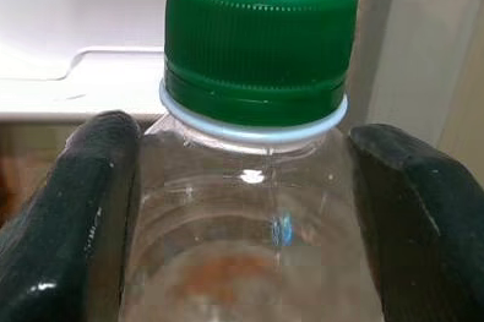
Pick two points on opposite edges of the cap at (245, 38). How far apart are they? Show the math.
Real span ≈ 2.9 cm
Edge pixels: (164, 34), (352, 45)
Span in the image = √((352 − 164)² + (45 − 34)²) = 188 px
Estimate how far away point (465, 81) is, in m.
1.188
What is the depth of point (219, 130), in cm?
7.8
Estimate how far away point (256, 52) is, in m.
0.068
